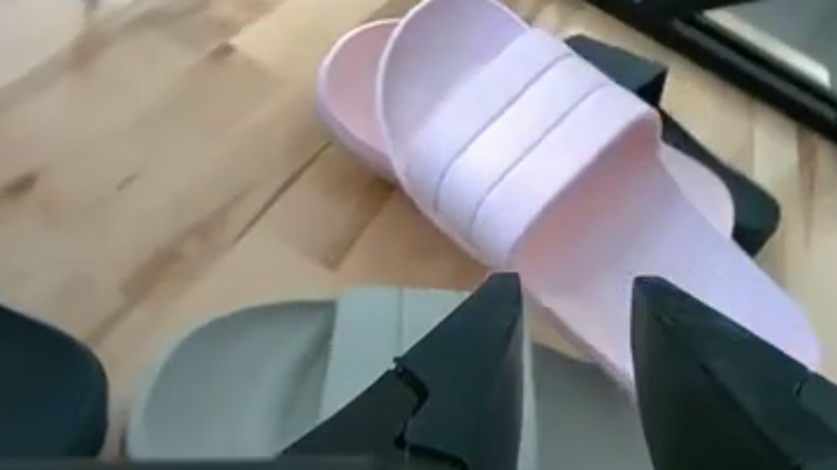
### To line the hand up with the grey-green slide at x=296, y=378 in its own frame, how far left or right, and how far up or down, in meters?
left 0.091, down 0.112

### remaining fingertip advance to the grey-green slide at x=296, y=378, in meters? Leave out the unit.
0.143

